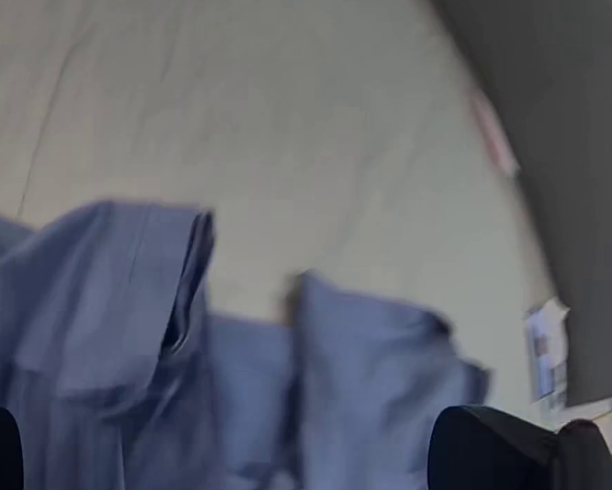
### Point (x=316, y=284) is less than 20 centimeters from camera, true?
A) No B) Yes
A

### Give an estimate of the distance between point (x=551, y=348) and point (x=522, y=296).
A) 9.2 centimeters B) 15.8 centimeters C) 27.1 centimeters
B

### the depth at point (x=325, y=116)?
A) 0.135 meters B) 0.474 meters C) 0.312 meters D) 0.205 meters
C

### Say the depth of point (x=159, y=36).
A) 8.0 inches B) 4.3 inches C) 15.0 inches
A

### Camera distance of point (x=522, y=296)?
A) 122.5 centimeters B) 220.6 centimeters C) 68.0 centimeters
C

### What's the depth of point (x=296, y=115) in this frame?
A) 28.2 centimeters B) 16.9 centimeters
A

